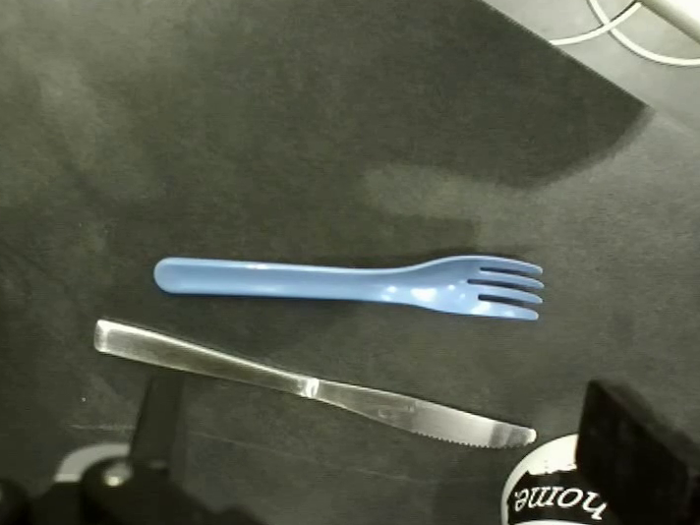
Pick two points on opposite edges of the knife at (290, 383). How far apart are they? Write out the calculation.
Actual span ≈ 21.7 cm
Opposite edges: (94, 333), (527, 444)
Span in pixels = √((527 − 94)² + (444 − 333)²) = 447 px
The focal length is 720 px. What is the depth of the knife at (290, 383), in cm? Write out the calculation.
Depth = focal length × actual span ÷ span in pixels = 720 × 21.7 ÷ 447 = 35.0 cm
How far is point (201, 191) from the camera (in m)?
0.329
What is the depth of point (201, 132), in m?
0.319
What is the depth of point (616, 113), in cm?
27.7
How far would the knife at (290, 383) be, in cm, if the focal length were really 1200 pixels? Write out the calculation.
Depth = focal length × actual span ÷ span in pixels = 1200 × 21.7 ÷ 447 = 58.3 cm
